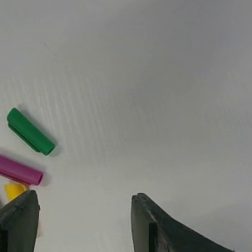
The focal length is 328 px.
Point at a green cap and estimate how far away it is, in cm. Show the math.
Location: (31, 132)
Endpoints: (8, 113), (50, 152)
Size in pixels = √((50 - 8)² + (152 - 113)²) = 57 px
Real size ≈ 4.2 cm
Distance = focal length · real size / size in pixels = 328 · 4.2 / 57 = 24.2 cm
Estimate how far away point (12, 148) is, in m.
0.25
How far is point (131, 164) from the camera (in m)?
0.24
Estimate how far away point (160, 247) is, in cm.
9.1
